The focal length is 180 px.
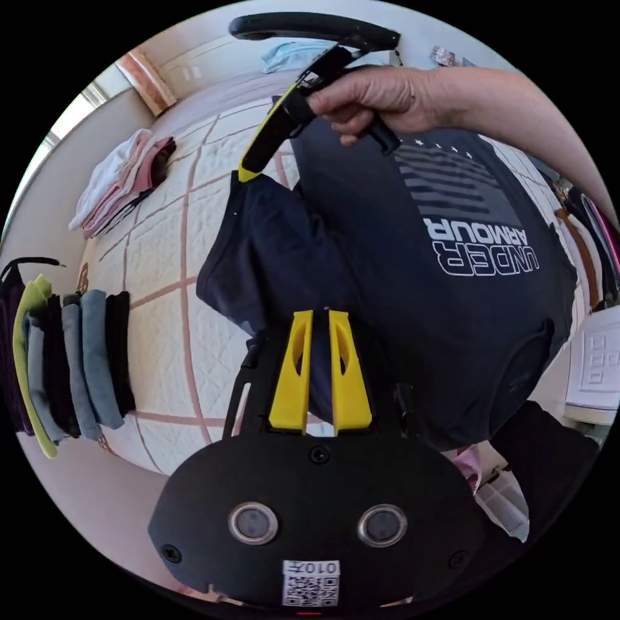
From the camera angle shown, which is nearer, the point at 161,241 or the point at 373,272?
the point at 373,272

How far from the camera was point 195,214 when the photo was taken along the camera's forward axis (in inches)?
9.80

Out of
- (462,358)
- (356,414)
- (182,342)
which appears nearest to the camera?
(356,414)

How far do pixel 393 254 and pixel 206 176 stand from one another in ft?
1.233

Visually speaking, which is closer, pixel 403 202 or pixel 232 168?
pixel 403 202

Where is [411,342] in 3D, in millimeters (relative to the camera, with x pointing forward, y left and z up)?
(179, -108, -29)

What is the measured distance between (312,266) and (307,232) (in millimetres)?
45

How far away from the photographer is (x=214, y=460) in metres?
0.042

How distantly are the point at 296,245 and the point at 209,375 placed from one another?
7.63 inches

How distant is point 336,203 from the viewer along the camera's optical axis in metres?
0.210

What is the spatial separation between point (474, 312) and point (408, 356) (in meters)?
0.113

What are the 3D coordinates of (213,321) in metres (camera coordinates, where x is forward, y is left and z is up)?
(0.214, 0.127, -0.008)

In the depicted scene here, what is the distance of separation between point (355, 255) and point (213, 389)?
23.9 cm

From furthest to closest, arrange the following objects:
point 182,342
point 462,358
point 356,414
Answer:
point 182,342 → point 462,358 → point 356,414

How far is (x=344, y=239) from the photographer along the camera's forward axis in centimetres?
20.0

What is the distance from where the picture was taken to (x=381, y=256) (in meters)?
0.195

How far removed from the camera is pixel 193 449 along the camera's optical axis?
0.621 feet

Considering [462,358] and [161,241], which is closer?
[462,358]

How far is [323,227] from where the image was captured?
8.10 inches

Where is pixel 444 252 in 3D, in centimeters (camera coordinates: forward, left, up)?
(18.9, -17.2, 8.1)

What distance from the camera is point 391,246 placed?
0.196 m

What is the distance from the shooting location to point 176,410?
7.88 inches

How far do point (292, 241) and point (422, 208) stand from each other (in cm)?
19.1
